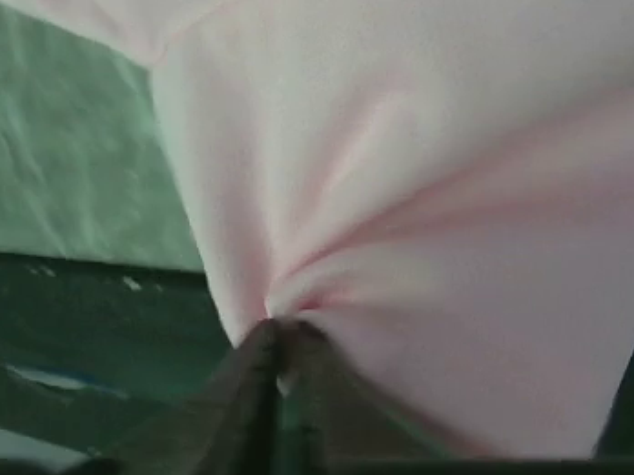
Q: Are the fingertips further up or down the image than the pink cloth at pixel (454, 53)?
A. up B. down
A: B
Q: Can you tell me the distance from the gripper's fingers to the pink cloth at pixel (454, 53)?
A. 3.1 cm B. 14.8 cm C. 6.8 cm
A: C
